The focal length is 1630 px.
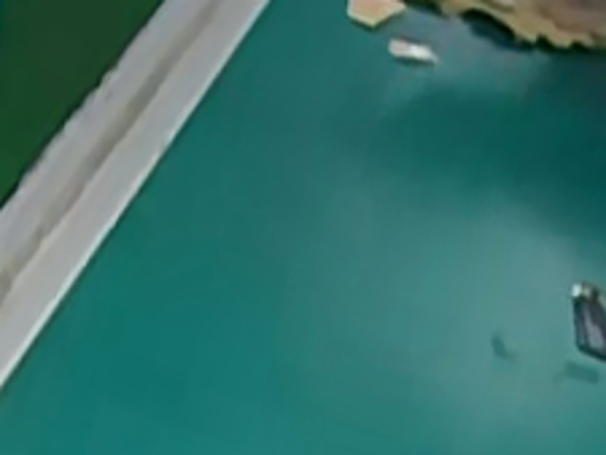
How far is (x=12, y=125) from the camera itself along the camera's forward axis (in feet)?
1.991

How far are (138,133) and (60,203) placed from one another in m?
0.066

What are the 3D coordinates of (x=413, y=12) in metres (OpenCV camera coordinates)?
(0.048, -0.093, 0.710)

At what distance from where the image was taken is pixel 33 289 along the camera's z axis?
0.518 meters

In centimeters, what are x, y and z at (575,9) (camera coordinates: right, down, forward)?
(12.0, -9.7, 73.4)

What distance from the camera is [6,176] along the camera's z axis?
605mm

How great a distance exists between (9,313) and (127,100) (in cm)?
13.5

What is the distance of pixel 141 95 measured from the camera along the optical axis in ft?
2.055

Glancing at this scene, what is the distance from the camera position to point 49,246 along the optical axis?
539 mm

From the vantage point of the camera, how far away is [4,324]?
0.507m

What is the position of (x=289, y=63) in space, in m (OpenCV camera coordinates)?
(-0.005, -0.067, 0.666)

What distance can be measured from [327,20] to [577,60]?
0.358ft

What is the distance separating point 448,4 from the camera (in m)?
0.718

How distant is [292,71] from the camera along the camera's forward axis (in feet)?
2.182

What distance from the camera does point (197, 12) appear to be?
0.681 metres
